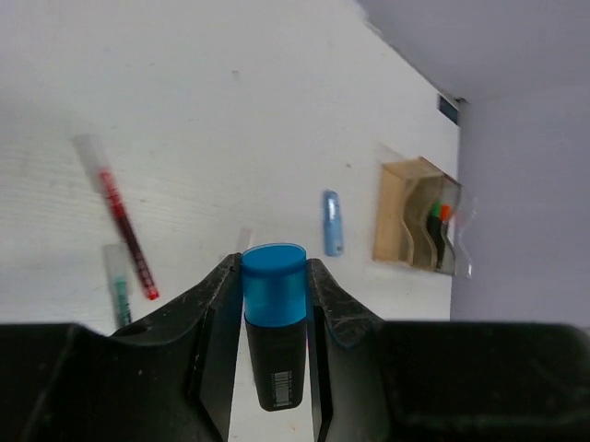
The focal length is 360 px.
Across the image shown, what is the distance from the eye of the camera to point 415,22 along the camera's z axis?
1.887 feet

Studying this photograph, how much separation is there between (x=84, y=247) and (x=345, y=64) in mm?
403

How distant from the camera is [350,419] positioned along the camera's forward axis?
2.33 inches

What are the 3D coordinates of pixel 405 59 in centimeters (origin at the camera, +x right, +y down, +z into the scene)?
(21.5, -30.3, 65.9)

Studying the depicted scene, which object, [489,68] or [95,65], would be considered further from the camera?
[489,68]

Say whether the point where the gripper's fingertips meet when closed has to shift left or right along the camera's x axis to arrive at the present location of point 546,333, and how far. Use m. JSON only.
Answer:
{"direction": "right", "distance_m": 0.030}

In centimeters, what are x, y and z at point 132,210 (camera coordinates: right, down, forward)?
(-12.9, -1.2, 29.9)

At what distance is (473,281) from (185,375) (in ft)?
2.766

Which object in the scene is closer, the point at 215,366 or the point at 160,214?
the point at 215,366

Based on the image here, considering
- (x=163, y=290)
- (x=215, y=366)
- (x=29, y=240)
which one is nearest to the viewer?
(x=215, y=366)

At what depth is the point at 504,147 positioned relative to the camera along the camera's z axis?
0.774 meters

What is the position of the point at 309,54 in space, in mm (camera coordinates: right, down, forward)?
(26, -211, 448)

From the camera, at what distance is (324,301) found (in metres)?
0.095

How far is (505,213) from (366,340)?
0.848 meters

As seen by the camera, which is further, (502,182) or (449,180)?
(502,182)

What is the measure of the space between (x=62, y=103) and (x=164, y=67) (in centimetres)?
9.3

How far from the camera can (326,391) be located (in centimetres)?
7.2

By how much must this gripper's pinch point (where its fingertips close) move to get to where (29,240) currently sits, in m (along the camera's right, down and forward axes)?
(-0.175, -0.005, 0.100)

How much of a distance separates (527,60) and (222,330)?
78.4 cm

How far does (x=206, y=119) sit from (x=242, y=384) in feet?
0.899

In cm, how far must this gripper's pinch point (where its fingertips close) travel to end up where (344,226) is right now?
35.9

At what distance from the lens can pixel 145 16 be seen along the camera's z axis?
305 millimetres

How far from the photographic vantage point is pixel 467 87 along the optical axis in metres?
0.764

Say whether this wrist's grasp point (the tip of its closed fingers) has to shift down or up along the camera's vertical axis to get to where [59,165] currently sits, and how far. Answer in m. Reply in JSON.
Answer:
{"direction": "up", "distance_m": 0.060}

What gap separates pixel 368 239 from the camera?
54.0 cm

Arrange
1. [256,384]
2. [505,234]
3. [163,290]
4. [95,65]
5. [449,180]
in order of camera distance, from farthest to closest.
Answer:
[505,234] → [449,180] → [163,290] → [95,65] → [256,384]

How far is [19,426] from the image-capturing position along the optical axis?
30mm
